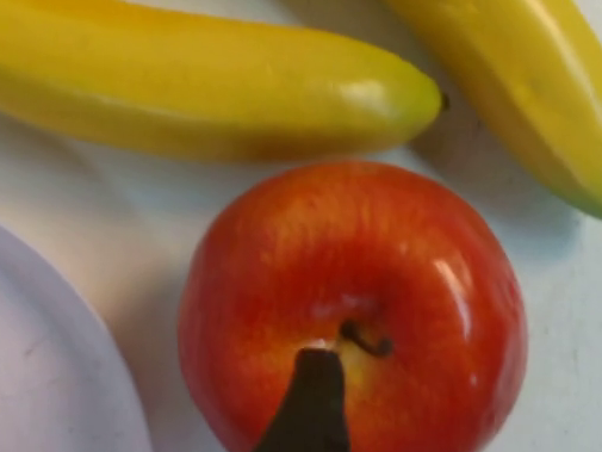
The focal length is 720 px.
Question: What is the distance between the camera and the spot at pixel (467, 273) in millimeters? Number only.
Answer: 169

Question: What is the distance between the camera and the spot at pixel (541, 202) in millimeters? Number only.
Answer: 224

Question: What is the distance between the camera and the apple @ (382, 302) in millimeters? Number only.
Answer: 169

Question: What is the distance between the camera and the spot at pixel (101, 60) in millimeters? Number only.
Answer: 183

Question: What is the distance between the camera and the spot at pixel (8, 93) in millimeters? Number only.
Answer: 189

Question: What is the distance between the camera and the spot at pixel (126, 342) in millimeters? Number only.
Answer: 214

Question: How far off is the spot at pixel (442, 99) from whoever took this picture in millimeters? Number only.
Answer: 207

